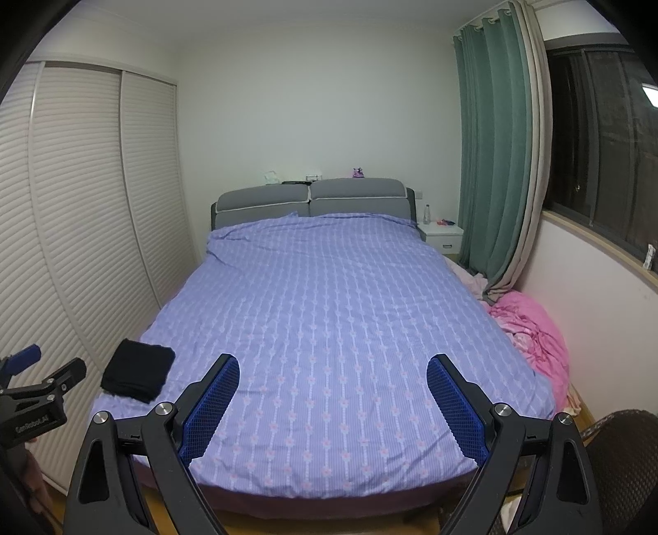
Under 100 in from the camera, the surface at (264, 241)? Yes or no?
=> yes
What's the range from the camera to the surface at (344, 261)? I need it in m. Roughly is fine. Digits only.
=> 1.56
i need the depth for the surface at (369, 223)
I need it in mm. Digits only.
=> 1976
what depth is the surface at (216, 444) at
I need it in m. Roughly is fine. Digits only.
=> 0.58
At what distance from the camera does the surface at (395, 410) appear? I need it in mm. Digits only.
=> 680
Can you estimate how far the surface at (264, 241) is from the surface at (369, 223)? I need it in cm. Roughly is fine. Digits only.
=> 83
